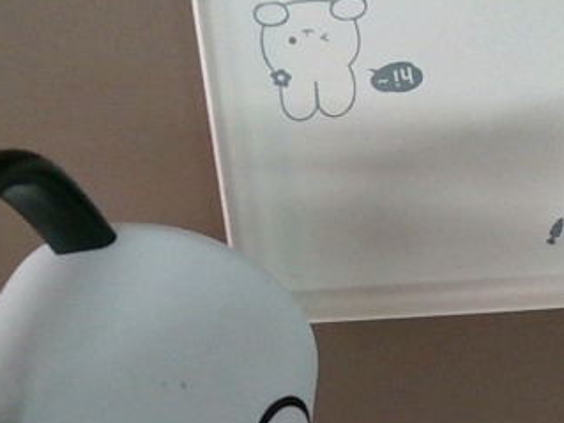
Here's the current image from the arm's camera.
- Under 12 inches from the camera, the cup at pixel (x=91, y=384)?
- yep
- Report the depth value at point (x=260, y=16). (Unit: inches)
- 14.9 inches
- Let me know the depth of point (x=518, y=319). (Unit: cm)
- 41.8 centimetres
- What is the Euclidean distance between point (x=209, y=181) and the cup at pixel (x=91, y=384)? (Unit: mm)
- 288 millimetres
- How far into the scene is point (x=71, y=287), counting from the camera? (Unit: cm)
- 14.5 centimetres
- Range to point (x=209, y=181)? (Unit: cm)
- 40.9 centimetres
